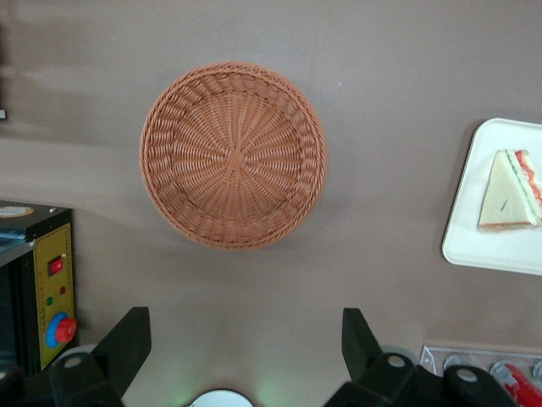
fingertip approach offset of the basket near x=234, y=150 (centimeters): 40.4
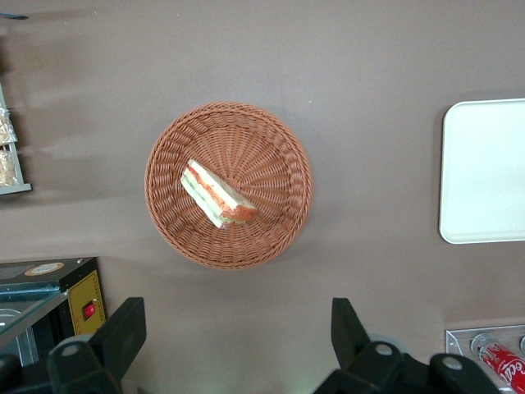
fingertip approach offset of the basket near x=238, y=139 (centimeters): 43.6
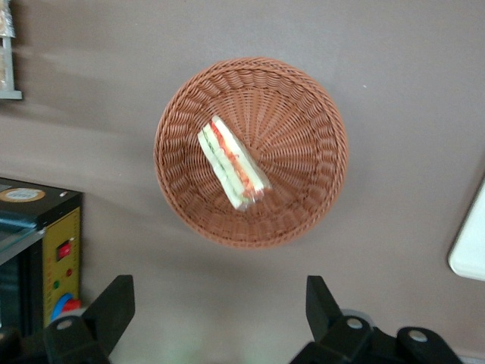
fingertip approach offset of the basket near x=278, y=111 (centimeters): 32.3
